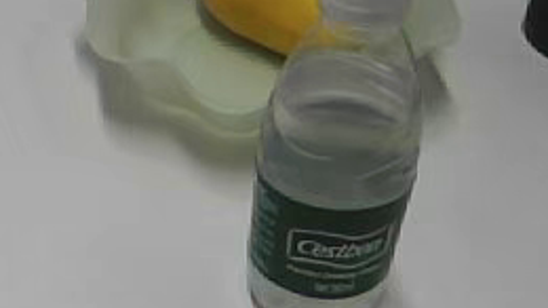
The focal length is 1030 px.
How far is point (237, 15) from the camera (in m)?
0.576
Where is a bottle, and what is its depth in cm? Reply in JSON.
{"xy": [336, 165], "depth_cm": 38.5}
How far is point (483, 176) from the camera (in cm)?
52.7
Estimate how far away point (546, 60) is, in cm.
59.5
